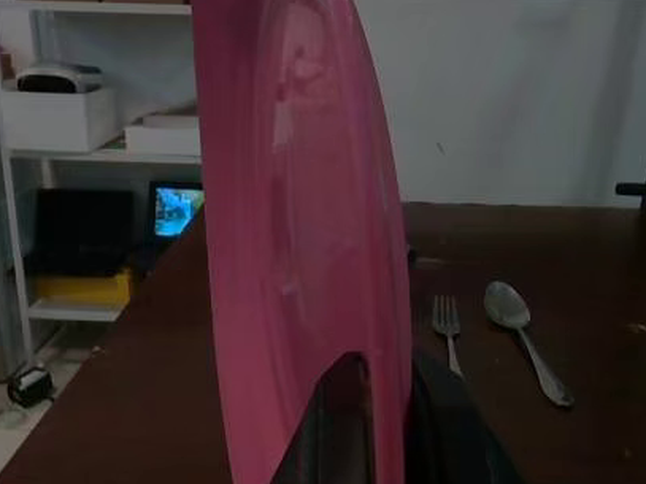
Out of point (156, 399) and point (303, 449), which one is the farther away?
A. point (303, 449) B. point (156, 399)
B.
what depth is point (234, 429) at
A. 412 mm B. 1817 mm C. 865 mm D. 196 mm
D.
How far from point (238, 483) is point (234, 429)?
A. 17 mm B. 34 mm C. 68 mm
A.
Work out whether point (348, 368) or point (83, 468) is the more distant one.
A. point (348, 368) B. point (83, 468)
B.
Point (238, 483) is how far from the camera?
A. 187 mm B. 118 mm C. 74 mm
A.
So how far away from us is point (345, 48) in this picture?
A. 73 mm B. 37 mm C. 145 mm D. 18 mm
A.
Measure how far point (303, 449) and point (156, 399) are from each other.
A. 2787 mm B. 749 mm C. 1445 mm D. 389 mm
D.
